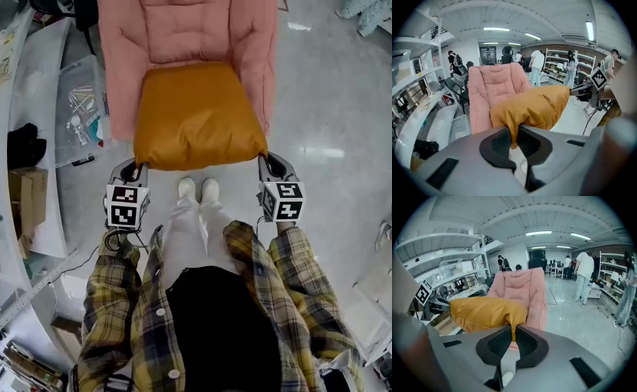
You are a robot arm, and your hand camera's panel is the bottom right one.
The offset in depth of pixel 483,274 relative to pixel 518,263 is -2.6 m.
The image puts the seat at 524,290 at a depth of 0.7 m.
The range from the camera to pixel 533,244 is 3.7 m.
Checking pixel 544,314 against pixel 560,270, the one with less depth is pixel 544,314.
